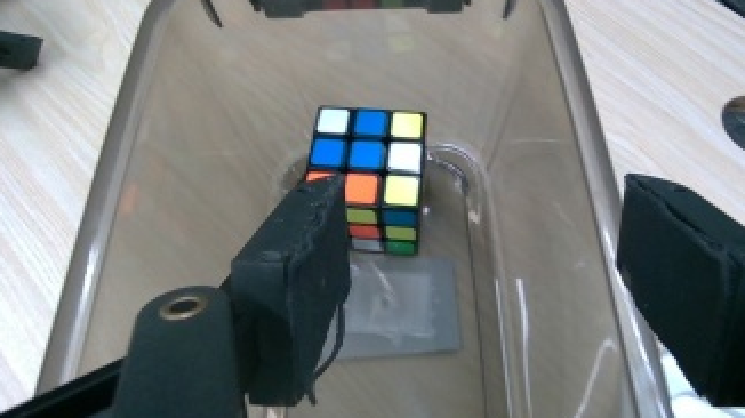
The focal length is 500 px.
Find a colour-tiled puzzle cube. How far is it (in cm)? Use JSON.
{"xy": [369, 140], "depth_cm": 24.5}
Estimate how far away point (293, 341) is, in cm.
7.0
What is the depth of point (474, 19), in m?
0.231
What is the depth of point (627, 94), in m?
0.339
